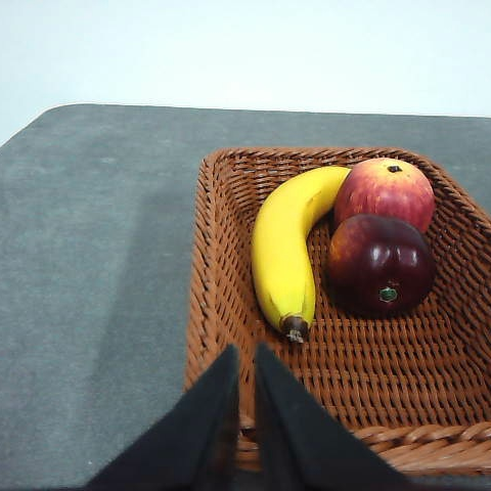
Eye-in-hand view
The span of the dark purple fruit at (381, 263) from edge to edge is 6.2 cm.
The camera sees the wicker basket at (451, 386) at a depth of 25.4 cm.
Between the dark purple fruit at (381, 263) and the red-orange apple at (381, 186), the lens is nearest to the dark purple fruit.
